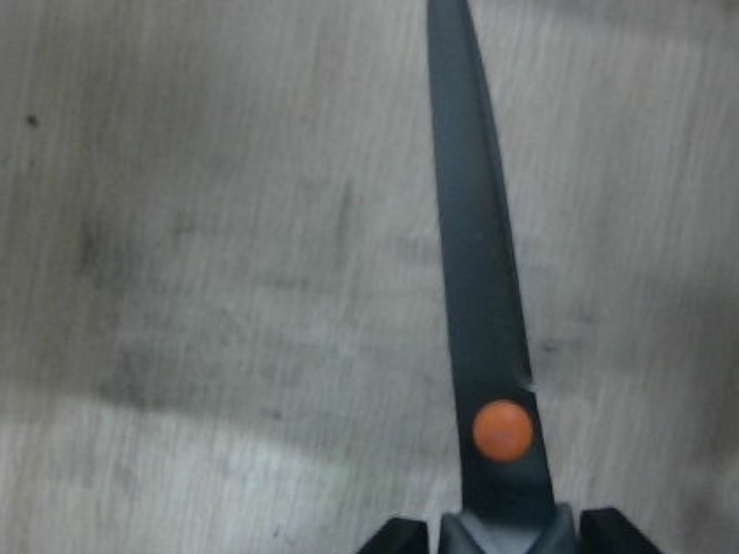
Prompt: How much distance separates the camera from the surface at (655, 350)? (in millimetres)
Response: Around 182 millimetres.

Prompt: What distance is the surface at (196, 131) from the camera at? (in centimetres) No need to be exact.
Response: Around 17 centimetres.

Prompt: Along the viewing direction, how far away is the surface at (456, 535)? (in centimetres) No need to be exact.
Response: Around 15 centimetres.

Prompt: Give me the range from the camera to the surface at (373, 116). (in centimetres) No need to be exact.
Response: Around 17 centimetres.

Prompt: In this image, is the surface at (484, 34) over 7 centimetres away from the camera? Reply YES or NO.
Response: YES.

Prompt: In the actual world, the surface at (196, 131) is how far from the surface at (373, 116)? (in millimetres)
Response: Around 37 millimetres.

